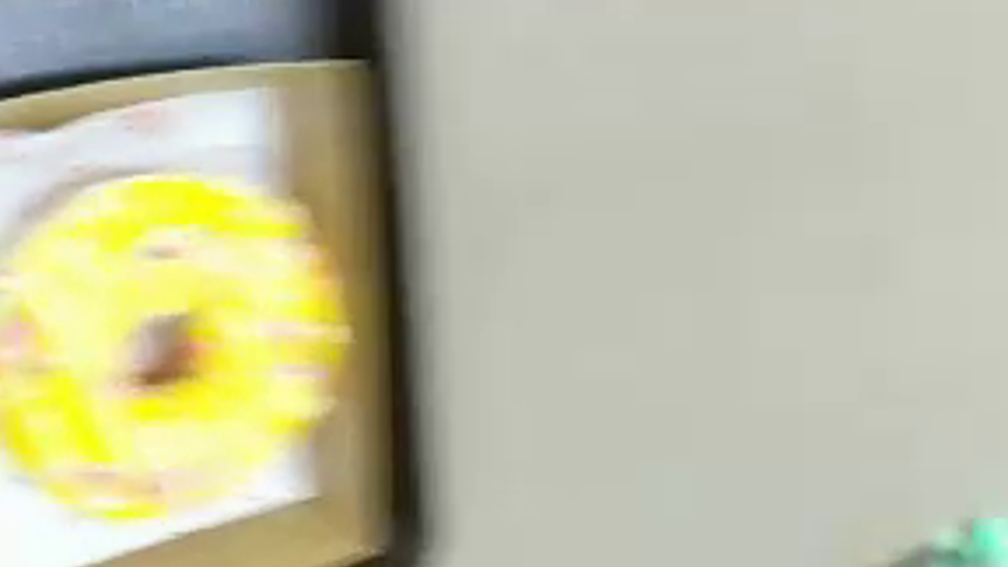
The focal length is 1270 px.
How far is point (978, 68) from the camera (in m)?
0.512
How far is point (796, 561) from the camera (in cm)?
54.0
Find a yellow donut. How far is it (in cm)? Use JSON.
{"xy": [159, 334], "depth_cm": 32.5}
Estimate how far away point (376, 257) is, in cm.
36.2
